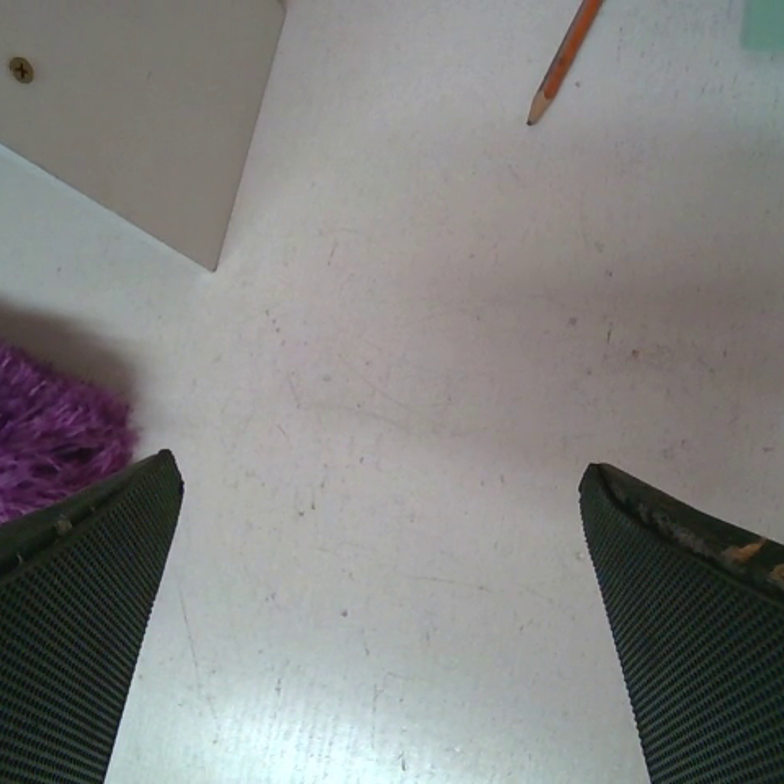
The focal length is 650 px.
how far is the hand from the pencil at the finger tips
I need it in centimetres.
Around 19 centimetres

